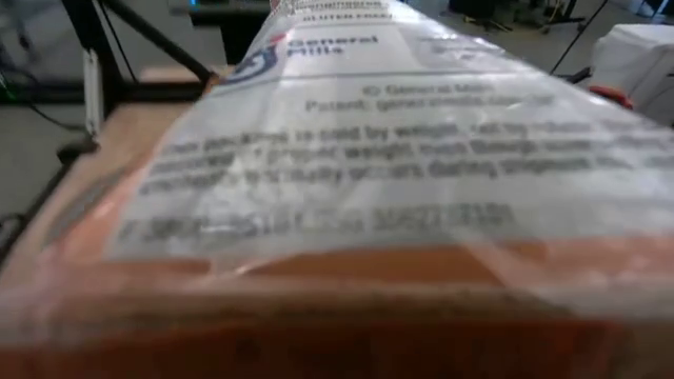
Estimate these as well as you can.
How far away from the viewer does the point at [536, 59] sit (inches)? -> It's roughly 120.5 inches from the lens.
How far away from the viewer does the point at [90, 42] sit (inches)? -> It's roughly 24.4 inches from the lens.
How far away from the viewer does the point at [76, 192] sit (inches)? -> It's roughly 19.8 inches from the lens.
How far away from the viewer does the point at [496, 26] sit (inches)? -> It's roughly 148.4 inches from the lens.
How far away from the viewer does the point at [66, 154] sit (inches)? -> It's roughly 22.2 inches from the lens.
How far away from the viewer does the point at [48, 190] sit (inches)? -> It's roughly 19.8 inches from the lens.
